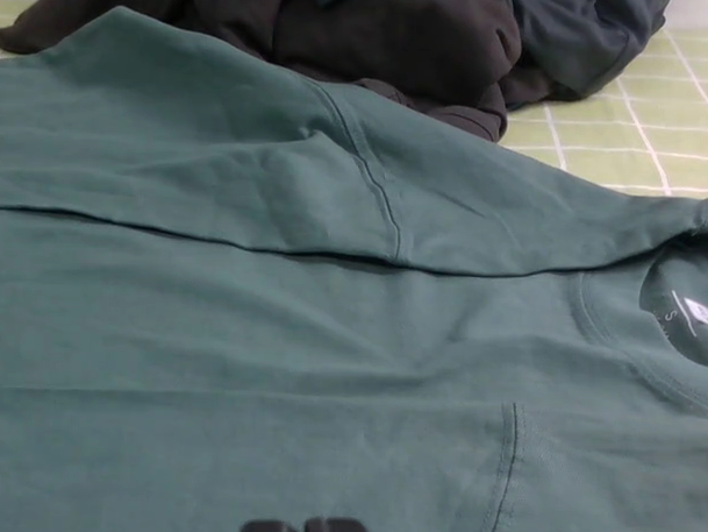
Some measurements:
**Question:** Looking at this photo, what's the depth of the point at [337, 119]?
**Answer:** about 51.0 cm

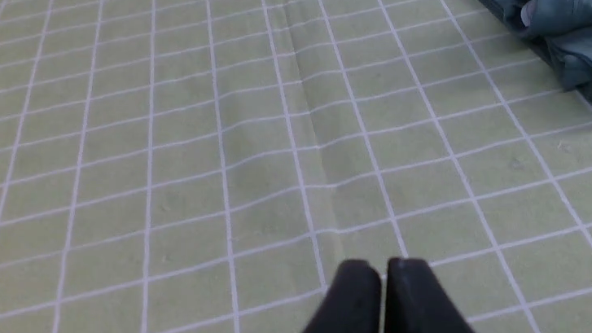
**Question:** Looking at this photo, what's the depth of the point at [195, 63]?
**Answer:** about 57.6 cm

